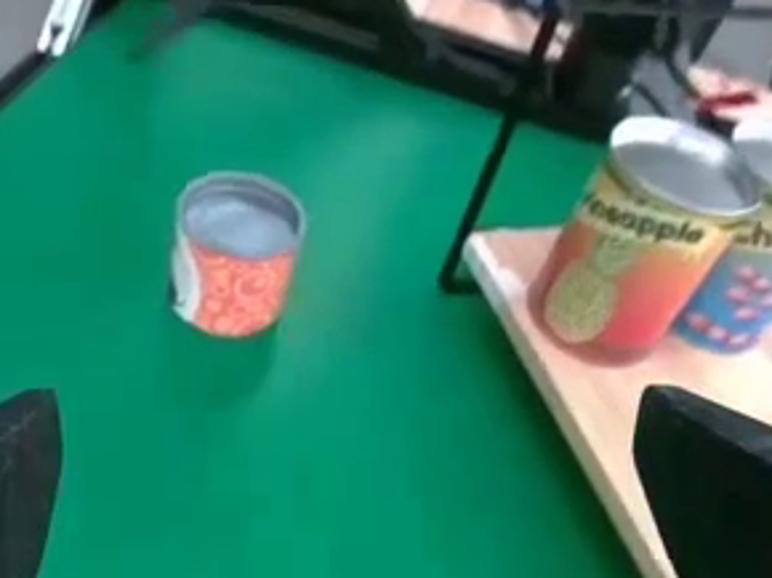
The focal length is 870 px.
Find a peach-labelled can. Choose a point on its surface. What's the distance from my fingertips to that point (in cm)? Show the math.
Where the fingertips would meet: at (370, 439), depth: about 10.9 cm
Peach-labelled can: at (235, 209), depth: about 44.1 cm
Forward = object depth - fingertip depth = 44.1 - 10.9 = 33.2 cm
Right of the fingertips: about -3.6 cm
Down from the fingertips: about -6.0 cm
Straight-line distance = sqrt(forward^2 + right^2 + down^2) = sqrt(33.2^2 + (-3.6)^2 + (-6.0)^2) = 33.9 cm
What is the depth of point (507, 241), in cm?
47.3
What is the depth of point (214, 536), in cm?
36.8
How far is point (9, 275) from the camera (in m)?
0.450
